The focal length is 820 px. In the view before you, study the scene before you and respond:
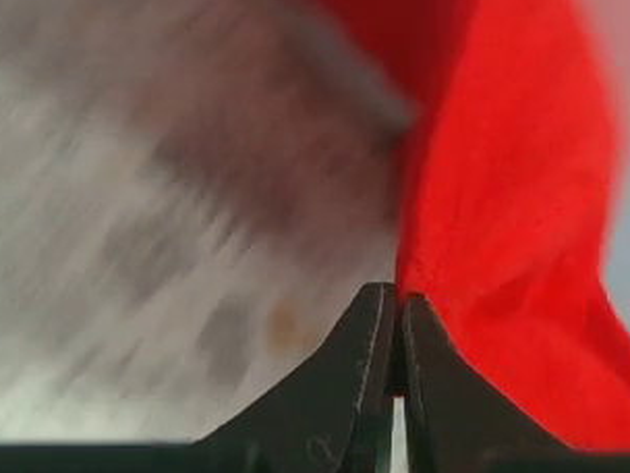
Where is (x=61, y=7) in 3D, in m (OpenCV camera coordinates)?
(-0.115, -0.104, 0.378)

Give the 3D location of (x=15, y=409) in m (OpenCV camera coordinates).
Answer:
(-0.131, 0.076, 0.375)

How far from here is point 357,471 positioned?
72 millimetres

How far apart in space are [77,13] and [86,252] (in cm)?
11.2

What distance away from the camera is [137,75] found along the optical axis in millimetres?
419

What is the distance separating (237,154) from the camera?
1.603ft

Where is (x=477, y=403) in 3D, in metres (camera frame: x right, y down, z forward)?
(0.018, 0.018, 0.089)

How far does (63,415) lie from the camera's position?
1.302ft

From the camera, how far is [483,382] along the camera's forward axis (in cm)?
9.6

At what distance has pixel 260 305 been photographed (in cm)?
52.0

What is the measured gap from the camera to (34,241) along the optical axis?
377 mm

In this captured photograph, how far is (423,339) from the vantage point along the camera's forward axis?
0.370 ft

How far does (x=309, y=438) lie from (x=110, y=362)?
0.357 metres

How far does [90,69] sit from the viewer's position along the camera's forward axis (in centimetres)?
39.5
